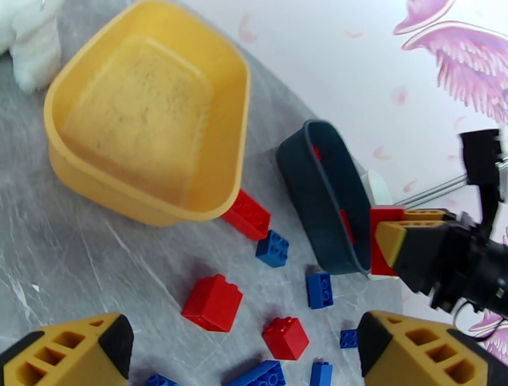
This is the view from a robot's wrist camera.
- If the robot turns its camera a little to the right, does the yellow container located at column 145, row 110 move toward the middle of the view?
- no
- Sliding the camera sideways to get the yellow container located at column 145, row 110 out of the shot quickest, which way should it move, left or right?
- right
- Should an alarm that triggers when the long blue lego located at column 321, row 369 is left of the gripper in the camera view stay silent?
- yes
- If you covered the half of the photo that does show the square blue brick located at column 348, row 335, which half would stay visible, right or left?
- left
